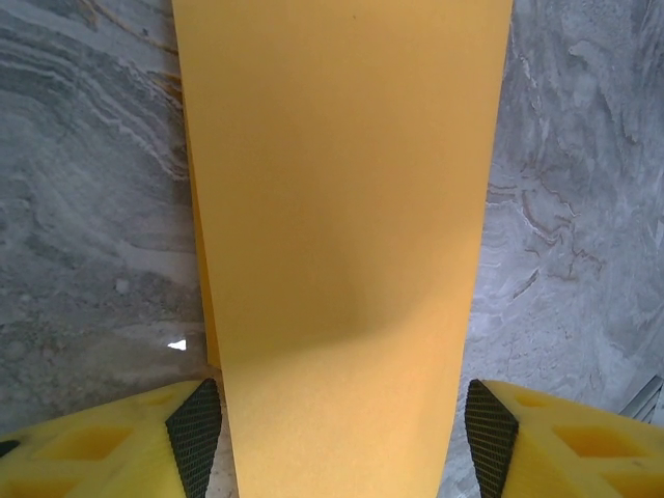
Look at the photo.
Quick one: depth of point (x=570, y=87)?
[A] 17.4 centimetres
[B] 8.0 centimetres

[A]

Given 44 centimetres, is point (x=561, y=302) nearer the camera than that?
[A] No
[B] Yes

[B]

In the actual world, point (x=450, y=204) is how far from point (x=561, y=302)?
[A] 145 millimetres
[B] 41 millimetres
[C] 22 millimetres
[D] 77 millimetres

[A]

